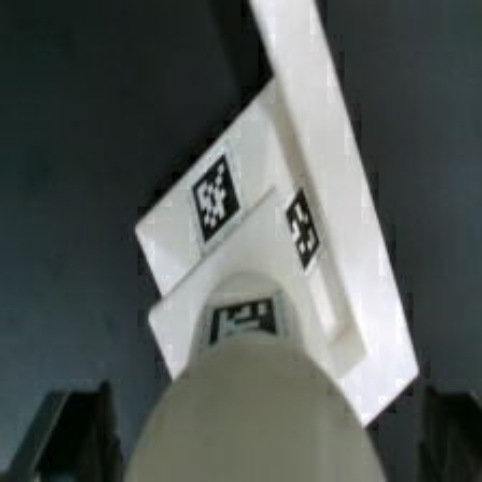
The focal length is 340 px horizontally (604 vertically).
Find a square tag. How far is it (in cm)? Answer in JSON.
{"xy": [218, 205], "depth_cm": 16.7}
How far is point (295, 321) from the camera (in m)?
0.110
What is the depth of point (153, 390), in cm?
20.3
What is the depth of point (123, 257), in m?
0.190
